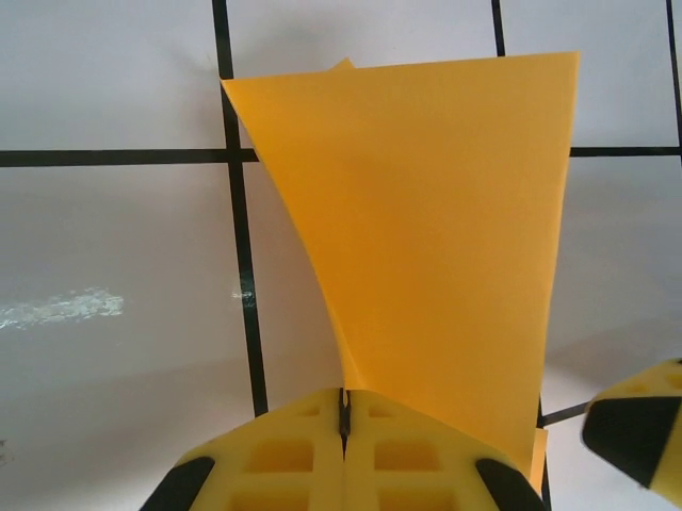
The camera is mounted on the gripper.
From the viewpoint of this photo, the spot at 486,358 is 10.3 centimeters away.
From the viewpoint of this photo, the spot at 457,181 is 10.0 centimeters away.
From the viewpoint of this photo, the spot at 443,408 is 10.5 centimeters away.
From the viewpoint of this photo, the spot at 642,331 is 17.6 centimeters away.
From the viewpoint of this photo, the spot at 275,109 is 10.5 centimeters away.
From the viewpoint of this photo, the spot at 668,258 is 18.4 centimeters away.
